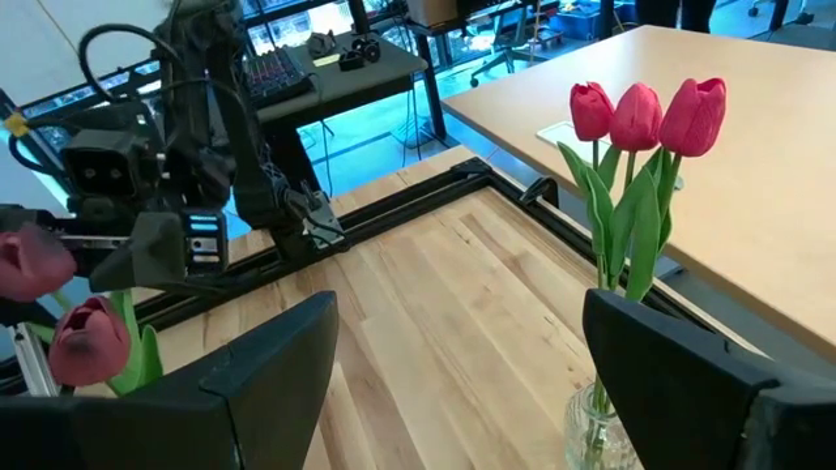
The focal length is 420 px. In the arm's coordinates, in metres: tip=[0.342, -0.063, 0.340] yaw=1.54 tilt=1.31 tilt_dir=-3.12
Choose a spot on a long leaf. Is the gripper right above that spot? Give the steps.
Long leaf: pixel (643, 184)
Going straight down, the gripper lands: below the image
Gap right in the image ≈ 0.123 m
Gap up in the image ≈ 0.177 m
Image right, in the arm's axes = (cos(yaw), sin(yaw)) = (cos(1.54), sin(1.54)) = (0.031, 1.000)
Image up, in the arm's axes = (-sin(yaw), cos(yaw)) = (-1.000, 0.031)
Move = gap right × image right + gap up × image up = 0.123 × (0.031, 1.000) + 0.177 × (-1.000, 0.031) = (-0.173, 0.128) m
New position = tip + move = (0.342, -0.063) + (-0.173, 0.128) = (0.169, 0.065) m
Length of the move = √((-0.173)² + 0.128²) = 0.215 m
Lined up (within 0.02 m)? 0.215 ≥ 0.02, so no
